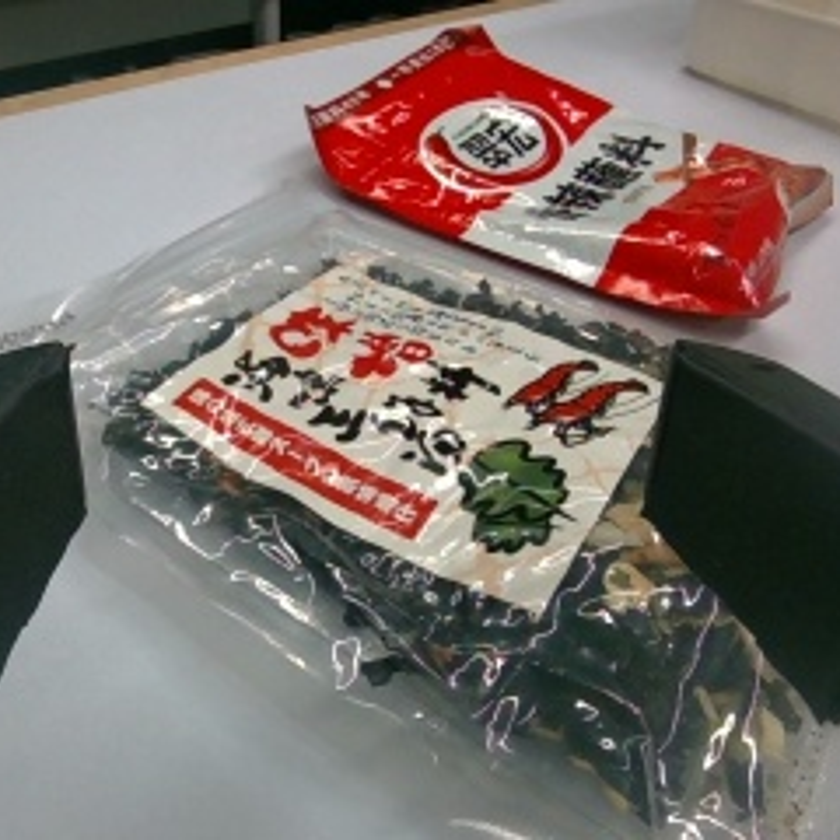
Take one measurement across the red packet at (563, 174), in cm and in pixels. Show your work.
Actual size ≈ 20.9 cm
Endpoints: (354, 87), (778, 263)
Apparent size = √((778 - 354)² + (263 - 87)²) = 459 px
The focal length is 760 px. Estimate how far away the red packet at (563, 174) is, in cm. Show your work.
Depth = focal length × actual size / apparent size = 760 × 20.9 / 459 = 34.6 cm
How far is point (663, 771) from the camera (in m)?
0.143
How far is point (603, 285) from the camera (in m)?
0.289
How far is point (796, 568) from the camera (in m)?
0.081
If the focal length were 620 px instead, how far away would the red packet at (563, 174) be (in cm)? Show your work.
Depth = focal length × actual size / apparent size = 620 × 20.9 / 459 = 28.2 cm
